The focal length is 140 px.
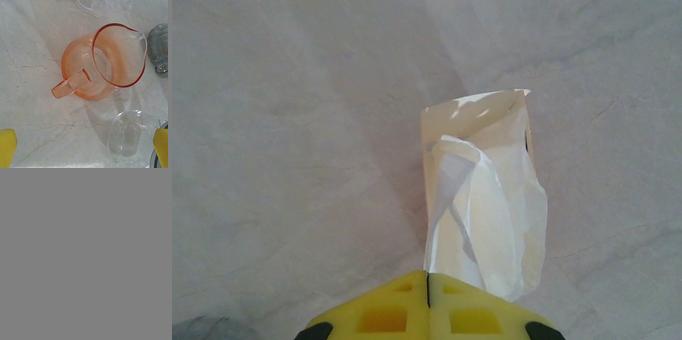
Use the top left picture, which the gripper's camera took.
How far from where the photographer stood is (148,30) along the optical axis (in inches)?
11.88

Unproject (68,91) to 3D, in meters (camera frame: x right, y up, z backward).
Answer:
(-0.016, -0.008, -0.146)

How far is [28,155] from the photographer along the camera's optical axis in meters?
0.184

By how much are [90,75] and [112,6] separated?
18.6cm

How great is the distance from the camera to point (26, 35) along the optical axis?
201mm

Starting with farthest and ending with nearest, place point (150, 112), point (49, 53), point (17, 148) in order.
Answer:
1. point (150, 112)
2. point (49, 53)
3. point (17, 148)

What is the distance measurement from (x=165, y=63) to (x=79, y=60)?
0.157 meters

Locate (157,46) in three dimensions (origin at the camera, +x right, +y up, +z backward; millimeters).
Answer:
(138, 71, -259)

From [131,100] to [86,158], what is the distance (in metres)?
0.130

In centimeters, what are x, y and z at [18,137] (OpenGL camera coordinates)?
(-8.8, -7.2, -18.2)

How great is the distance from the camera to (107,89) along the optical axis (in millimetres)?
234

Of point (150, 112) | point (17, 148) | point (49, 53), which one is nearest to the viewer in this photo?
point (17, 148)

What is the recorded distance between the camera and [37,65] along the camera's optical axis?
0.202 metres

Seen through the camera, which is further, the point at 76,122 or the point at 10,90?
the point at 76,122

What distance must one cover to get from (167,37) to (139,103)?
0.131 metres

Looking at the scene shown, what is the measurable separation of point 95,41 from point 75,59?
0.050 meters

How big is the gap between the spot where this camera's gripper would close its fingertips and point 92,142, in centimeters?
14.3

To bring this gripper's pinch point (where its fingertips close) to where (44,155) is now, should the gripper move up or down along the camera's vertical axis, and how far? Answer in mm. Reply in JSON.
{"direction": "down", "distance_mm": 66}

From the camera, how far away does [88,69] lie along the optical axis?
0.155 meters

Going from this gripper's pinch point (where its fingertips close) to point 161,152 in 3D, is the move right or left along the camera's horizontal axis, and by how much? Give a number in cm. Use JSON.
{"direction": "right", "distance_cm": 4.8}

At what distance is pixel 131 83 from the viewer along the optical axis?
0.521ft

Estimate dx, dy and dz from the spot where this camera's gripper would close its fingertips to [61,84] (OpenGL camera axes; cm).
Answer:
(-2.5, 3.5, -5.5)

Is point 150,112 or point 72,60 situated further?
point 150,112

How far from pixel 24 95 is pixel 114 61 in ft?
0.526

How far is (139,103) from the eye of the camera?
0.268m

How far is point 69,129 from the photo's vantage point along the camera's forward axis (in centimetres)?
21.0
